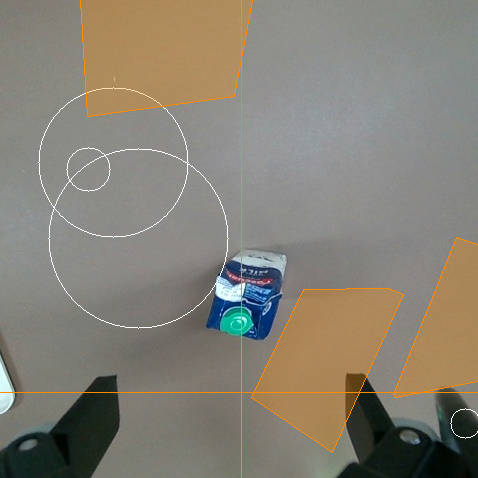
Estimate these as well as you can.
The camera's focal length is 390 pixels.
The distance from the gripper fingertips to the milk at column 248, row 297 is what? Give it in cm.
25.3 cm

